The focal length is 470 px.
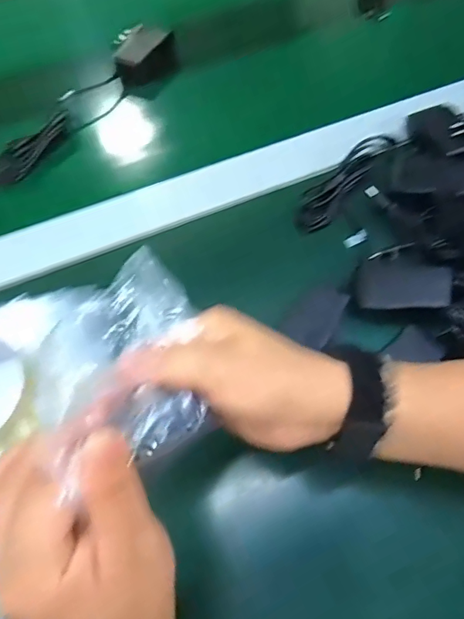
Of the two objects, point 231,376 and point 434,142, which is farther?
point 434,142

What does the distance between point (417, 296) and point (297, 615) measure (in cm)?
25.1

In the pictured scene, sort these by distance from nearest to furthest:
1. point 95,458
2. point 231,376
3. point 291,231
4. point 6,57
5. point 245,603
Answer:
point 95,458 → point 231,376 → point 245,603 → point 291,231 → point 6,57

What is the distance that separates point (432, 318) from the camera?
343 millimetres

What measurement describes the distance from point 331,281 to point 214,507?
203 mm

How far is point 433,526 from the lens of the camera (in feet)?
1.141

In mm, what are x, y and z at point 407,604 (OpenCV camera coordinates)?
(126, 210, 342)

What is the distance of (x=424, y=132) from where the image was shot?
17.14 inches

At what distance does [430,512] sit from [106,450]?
0.270 metres

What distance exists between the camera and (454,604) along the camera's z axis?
33.1 centimetres

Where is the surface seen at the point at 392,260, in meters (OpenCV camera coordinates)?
(0.134, -0.041, 0.380)

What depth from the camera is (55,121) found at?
0.494 meters

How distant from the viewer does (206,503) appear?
1.245ft

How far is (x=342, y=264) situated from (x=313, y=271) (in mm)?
25

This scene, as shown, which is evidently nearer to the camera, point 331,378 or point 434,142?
point 331,378

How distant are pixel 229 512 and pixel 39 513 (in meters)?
0.216

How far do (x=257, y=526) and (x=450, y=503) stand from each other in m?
0.146

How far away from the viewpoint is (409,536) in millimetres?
354

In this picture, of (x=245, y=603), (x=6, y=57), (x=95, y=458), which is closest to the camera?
(x=95, y=458)

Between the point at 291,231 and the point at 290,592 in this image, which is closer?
the point at 290,592

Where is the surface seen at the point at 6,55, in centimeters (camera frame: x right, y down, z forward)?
(-34.6, -39.2, 71.6)

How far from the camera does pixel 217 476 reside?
0.385 m

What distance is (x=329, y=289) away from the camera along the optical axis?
15.22 inches
